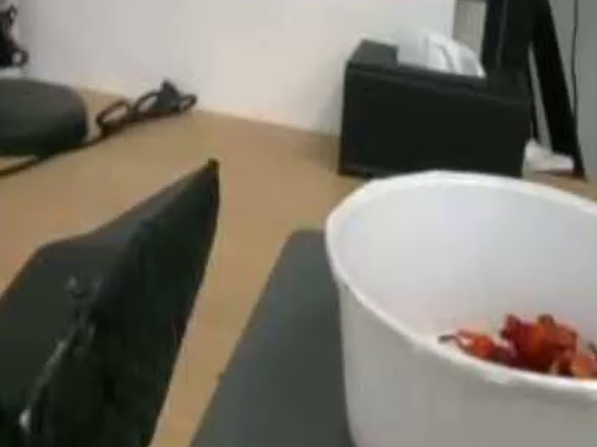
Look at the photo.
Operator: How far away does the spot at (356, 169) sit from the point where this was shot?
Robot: 786 millimeters
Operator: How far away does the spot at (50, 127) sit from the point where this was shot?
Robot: 775 millimeters
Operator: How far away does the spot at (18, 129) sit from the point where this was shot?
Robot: 763 millimeters
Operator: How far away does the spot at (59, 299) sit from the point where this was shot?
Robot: 93 millimeters
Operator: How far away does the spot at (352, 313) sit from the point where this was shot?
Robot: 375 millimeters
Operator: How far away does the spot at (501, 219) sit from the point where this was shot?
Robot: 511 millimeters
